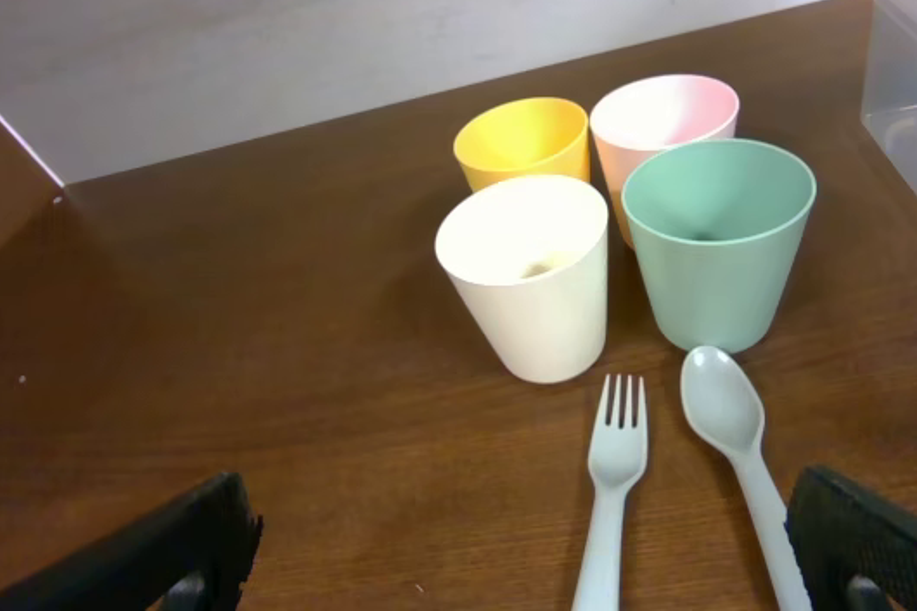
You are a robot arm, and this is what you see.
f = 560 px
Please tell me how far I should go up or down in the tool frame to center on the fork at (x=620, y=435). 9.4 cm down
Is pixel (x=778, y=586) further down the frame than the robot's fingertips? yes
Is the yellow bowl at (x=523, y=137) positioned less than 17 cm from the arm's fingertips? no
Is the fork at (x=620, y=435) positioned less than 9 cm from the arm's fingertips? no
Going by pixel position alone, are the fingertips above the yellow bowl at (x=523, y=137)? no
